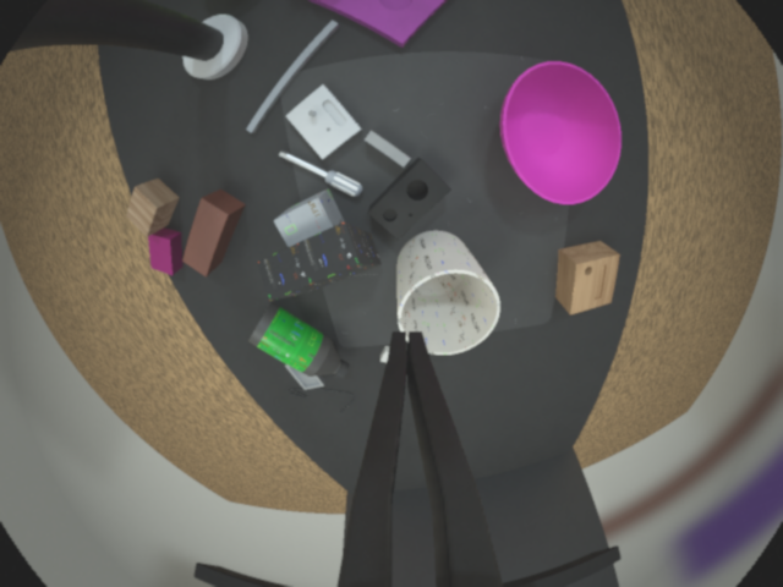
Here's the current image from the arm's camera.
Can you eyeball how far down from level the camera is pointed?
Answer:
59 degrees.
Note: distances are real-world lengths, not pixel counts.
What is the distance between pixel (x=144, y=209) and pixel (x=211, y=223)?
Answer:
4.7 inches.
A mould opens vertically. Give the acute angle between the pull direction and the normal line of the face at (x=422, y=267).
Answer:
89 degrees.
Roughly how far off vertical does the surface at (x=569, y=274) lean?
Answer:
1 degree.
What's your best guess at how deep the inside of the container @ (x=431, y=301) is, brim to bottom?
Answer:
4.6 inches.
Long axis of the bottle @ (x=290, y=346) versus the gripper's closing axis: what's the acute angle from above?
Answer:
39 degrees.
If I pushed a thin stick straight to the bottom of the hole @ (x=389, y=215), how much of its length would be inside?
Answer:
0.4 inches.
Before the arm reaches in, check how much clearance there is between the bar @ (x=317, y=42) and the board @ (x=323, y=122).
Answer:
1.1 inches.
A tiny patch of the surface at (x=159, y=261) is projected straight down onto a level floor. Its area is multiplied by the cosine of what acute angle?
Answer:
0 degrees.
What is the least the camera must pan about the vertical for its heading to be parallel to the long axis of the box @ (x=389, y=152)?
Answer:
52 degrees.
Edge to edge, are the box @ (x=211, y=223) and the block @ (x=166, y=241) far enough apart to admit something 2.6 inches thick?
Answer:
No.
